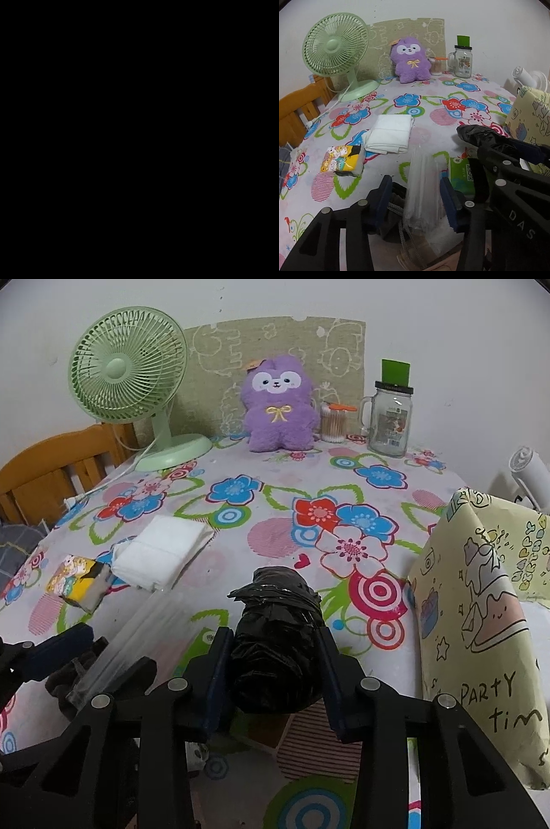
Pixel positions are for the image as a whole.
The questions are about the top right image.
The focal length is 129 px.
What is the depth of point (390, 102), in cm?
33.5
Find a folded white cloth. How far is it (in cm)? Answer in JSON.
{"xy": [390, 133], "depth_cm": 20.5}
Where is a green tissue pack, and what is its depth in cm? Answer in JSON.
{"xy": [463, 175], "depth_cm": 13.6}
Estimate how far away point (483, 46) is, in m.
0.46
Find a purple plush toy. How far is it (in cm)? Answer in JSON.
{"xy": [411, 59], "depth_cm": 39.3}
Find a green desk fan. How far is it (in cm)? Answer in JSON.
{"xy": [336, 52], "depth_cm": 23.9}
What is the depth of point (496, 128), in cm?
22.5
